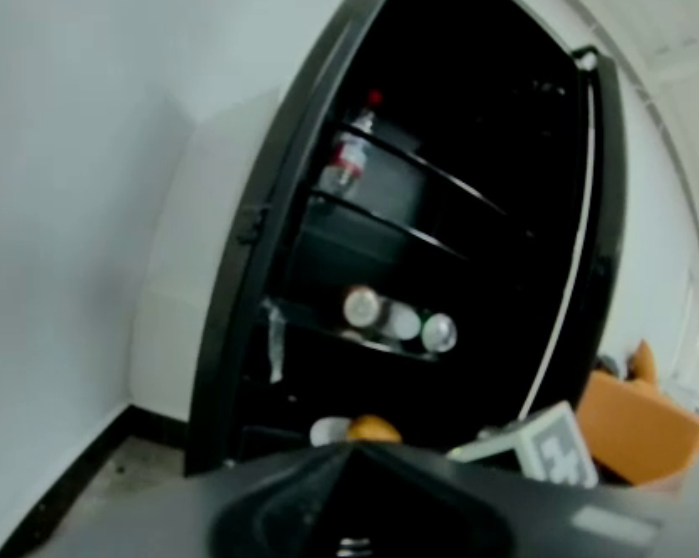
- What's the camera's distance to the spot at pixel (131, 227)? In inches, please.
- Somewhere near 15.3 in.
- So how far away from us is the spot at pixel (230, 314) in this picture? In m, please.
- Roughly 0.165 m.
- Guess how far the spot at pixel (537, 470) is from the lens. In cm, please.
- Depth: 8.8 cm.
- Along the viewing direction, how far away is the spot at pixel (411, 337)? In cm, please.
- Depth: 37.5 cm.
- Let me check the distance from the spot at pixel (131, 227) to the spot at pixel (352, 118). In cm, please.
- Close to 45.6 cm.
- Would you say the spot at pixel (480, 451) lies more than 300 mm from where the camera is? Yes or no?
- no
